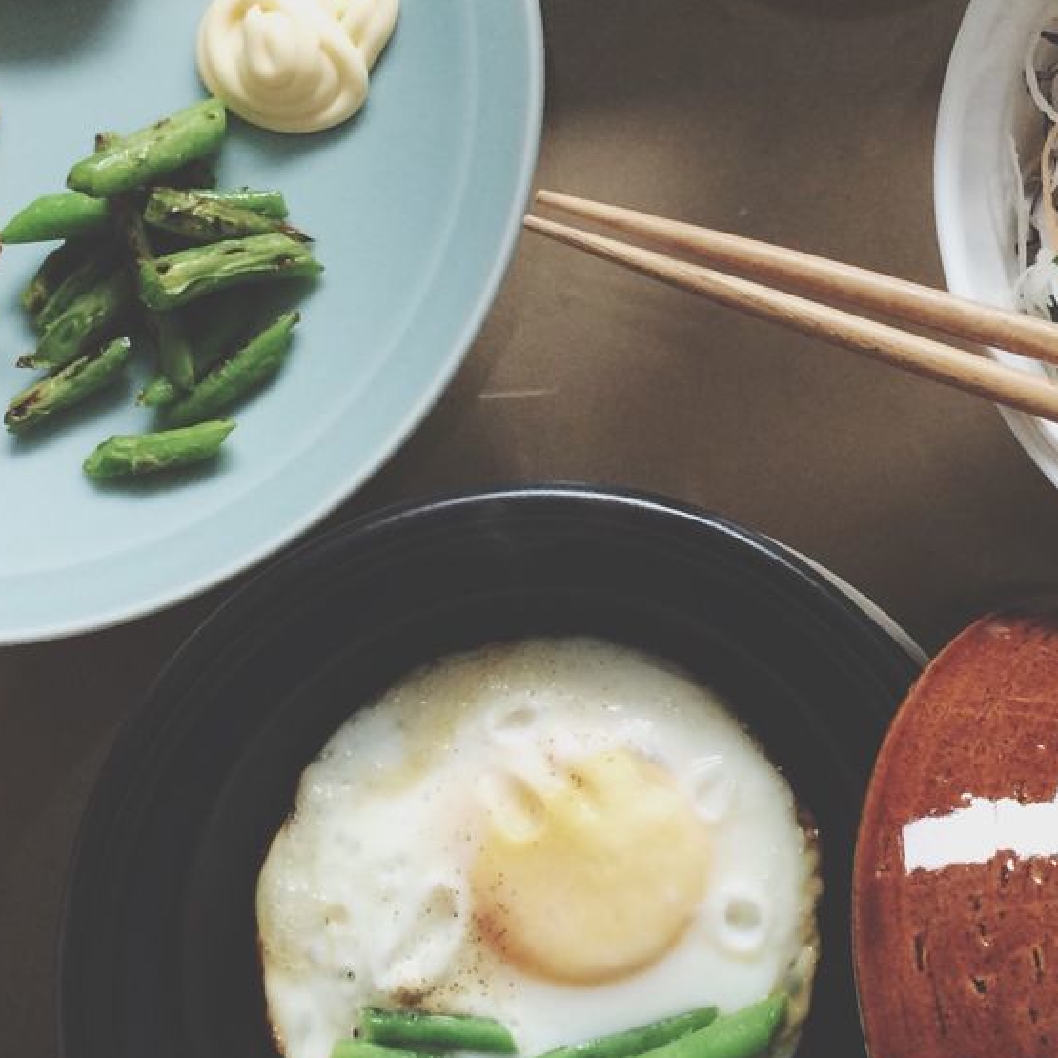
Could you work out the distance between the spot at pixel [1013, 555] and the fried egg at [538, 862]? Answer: I get 101 millimeters.
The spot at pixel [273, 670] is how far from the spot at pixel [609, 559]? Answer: approx 61 millimeters
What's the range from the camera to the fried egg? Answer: About 466 millimeters.
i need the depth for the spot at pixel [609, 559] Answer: 466 millimeters from the camera.
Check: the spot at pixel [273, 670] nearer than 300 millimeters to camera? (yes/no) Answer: No.
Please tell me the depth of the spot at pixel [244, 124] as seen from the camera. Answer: 463 millimeters, roughly.
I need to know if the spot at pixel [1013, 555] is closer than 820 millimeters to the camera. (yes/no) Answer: Yes.
